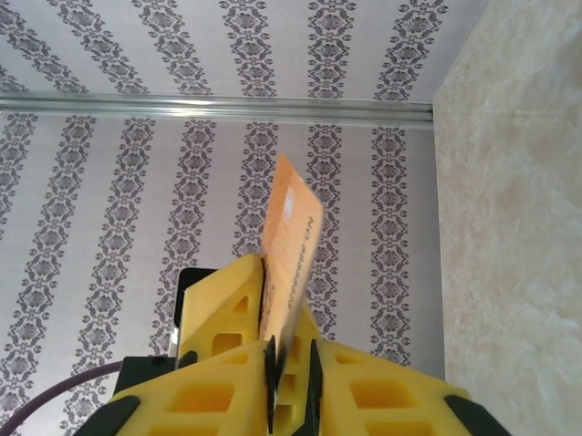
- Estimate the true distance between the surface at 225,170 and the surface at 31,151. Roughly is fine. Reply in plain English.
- The Euclidean distance from the surface at 225,170 to the surface at 31,151 measures 44 cm.
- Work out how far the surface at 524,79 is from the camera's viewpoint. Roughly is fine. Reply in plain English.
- The surface at 524,79 lies at roughly 38 cm from the camera.
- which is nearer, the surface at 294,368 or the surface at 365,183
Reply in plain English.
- The surface at 294,368 and the surface at 365,183 differ in depth, and the closer of them is the surface at 294,368.
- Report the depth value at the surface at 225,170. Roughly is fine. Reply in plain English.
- Looking through the camera, the surface at 225,170 is about 75 cm away.
